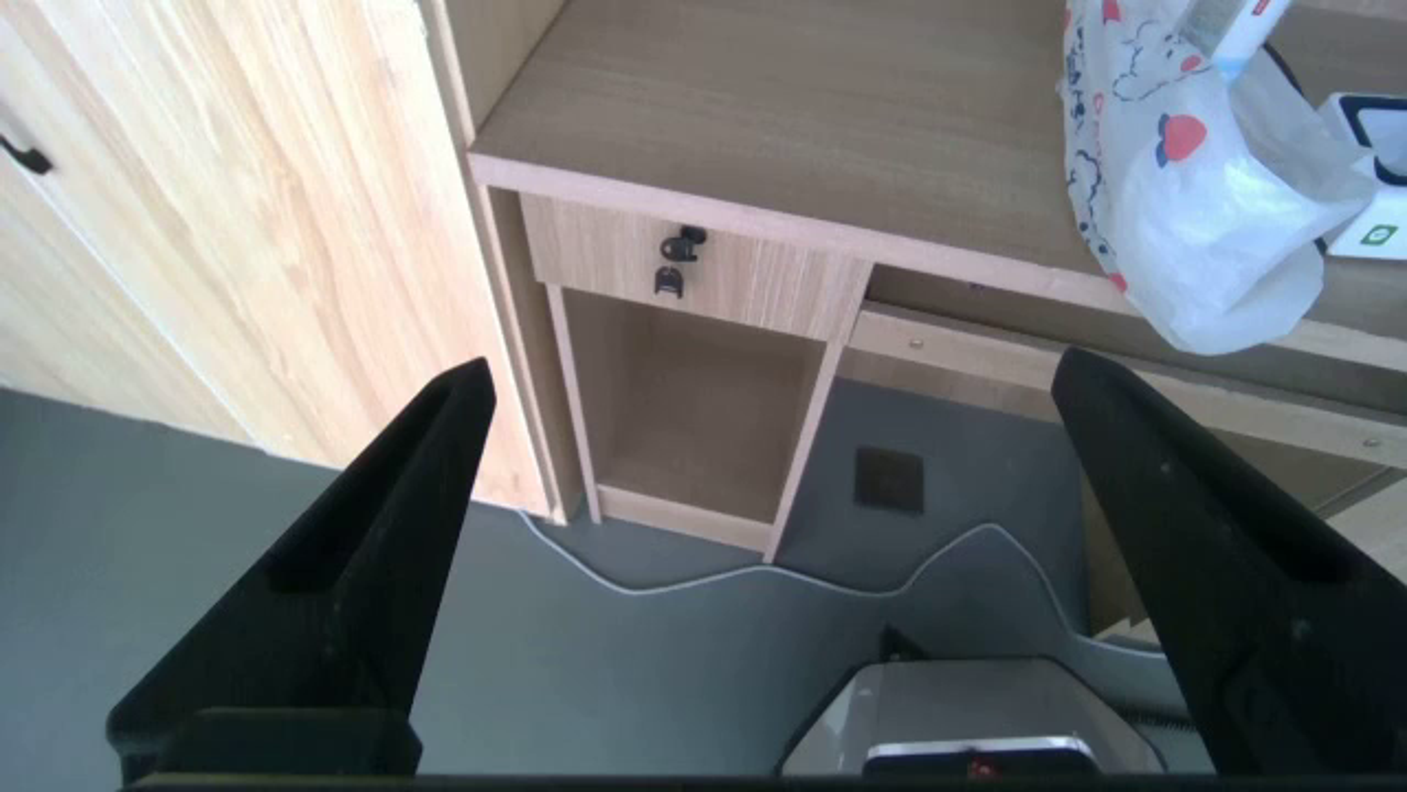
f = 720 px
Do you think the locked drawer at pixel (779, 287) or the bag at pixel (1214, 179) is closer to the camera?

It's the bag.

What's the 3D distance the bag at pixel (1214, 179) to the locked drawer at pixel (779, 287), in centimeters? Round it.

Close to 29 cm.

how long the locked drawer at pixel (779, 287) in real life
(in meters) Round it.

Best guess, 0.28 m.

